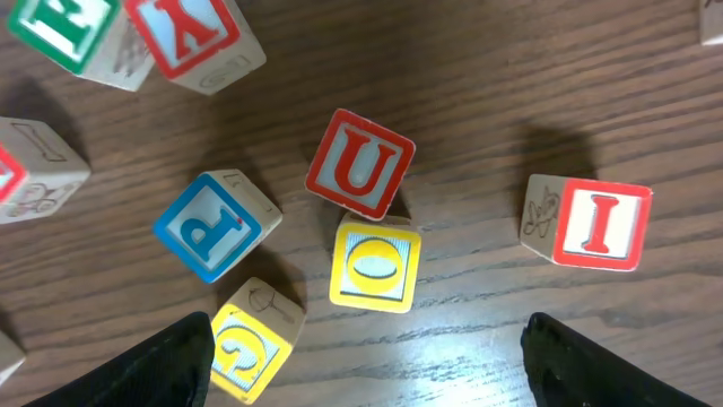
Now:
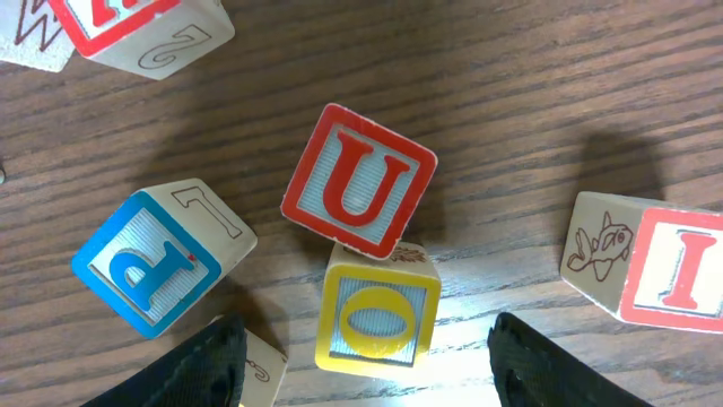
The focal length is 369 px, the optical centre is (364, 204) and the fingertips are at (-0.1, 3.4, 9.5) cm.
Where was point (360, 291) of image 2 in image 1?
[362, 244]
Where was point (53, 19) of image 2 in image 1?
[138, 55]
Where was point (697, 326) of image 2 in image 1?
[610, 266]
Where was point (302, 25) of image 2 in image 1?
[315, 53]
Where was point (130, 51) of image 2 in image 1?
[197, 75]
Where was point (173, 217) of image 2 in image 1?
[226, 191]
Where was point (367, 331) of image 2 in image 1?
[368, 275]
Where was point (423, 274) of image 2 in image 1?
[408, 231]
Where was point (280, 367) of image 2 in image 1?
[301, 318]
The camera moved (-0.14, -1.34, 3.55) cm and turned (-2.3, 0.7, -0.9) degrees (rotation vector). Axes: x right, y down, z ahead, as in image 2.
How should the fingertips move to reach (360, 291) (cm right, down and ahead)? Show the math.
Same point in image 1: (362, 244)
Lens distortion: small
With the camera's turn undone = (362, 244) rotated by (2.3, -0.7, 0.9) degrees = (357, 229)
Disparity in y = 229 - 291 = -62 px
Pixels from centre = 229 - 204 = 25 px
Depth = (focal length * move down - pixels from centre * move ahead) / disparity = (369 * (-1.34) - 25 * 3.55) / (-62) = (-494.46 - 88.75) / (-62) = -583.21 / (-62) = 9.4 cm
Right of the camera = (x - centre x) * depth / focal length = (360 - 364) * 9.4 / 369 = -0.1 cm
Down from the camera = (y - centre y) * depth / focal length = (291 - 204) * 9.4 / 369 = 2.2 cm
Offset = (right, down, depth) - fingertips = (-0.1, 2.2, 9.4) - (-0.1, 3.4, 9.5) = (0.0, -1.2, -0.1) cm
Between the fingers? maybe
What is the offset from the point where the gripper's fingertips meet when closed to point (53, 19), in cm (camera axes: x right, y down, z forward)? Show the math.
Same point in image 1: (138, 55)
Lens distortion: small
With the camera's turn undone = (138, 55) rotated by (2.3, -0.7, 0.9) degrees = (130, 33)
Disparity in x = 130 - 53 = 77 px
Pixels from centre = 130 - 364 = -234 px
Depth = (focal length * move right - pixels from centre * move ahead) / disparity = (369 * (-0.14) - (-234) * 3.55) / 77 = (-51.66 - (-830.7)) / 77 = 779.04 / 77 = 10.1 cm
Right of the camera = (x - centre x) * depth / focal length = (53 - 364) * 10.1 / 369 = -8.5 cm
Down from the camera = (y - centre y) * depth / focal length = (19 - 204) * 10.1 / 369 = -5.1 cm
Offset = (right, down, depth) - fingertips = (-8.5, -5.1, 10.1) - (-0.1, 3.4, 9.5) = (-8.4, -8.5, 0.6) cm
Between the fingers? no
